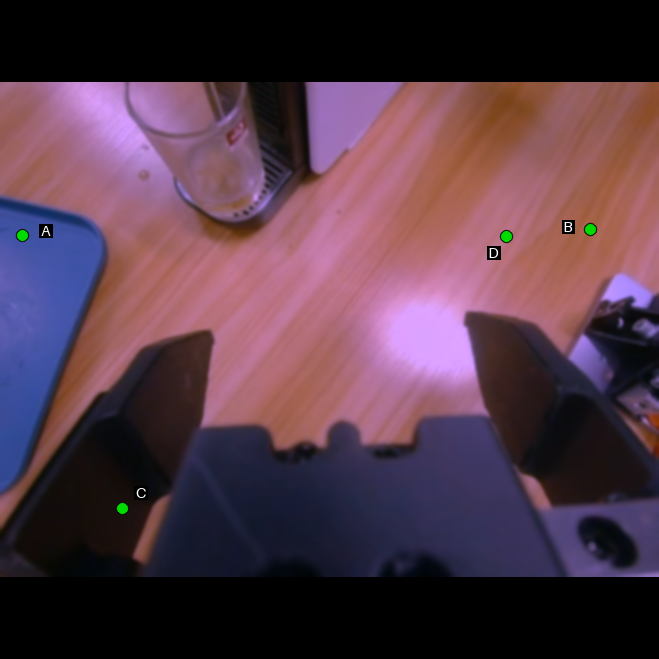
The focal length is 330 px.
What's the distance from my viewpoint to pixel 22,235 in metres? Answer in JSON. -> {"answer_m": 0.293}
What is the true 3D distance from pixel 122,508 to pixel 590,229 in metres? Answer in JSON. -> {"answer_m": 0.410}
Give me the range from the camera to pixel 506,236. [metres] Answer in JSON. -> {"answer_m": 0.313}
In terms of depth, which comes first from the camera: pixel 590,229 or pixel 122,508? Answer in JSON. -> {"answer": "pixel 122,508"}
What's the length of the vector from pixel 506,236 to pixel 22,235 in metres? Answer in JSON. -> {"answer_m": 0.436}
